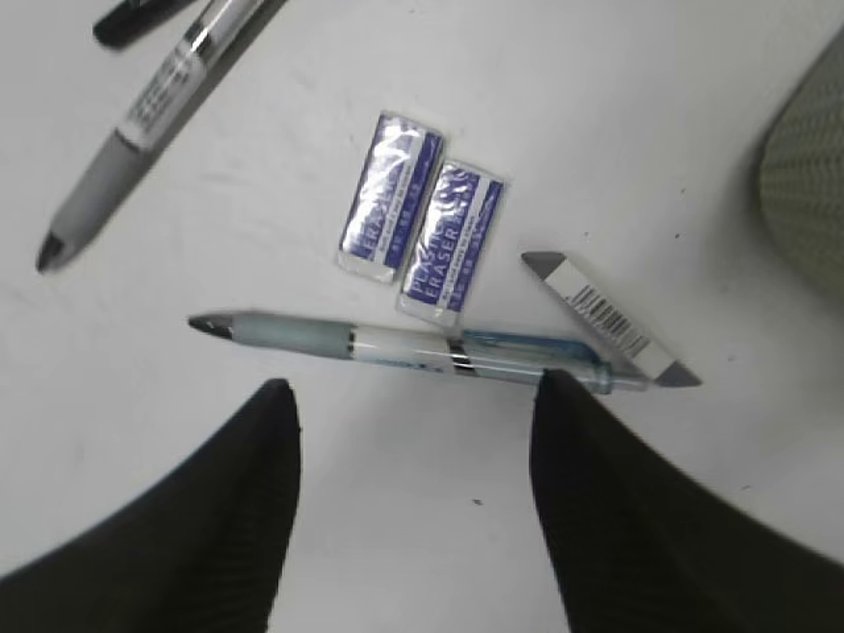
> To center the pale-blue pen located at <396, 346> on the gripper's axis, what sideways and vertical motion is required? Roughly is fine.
It's 1 centimeter left and 3 centimeters down in the gripper's frame.
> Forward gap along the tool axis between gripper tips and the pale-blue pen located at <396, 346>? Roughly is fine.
Looks like 8 centimeters.
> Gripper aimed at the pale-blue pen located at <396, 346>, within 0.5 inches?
No
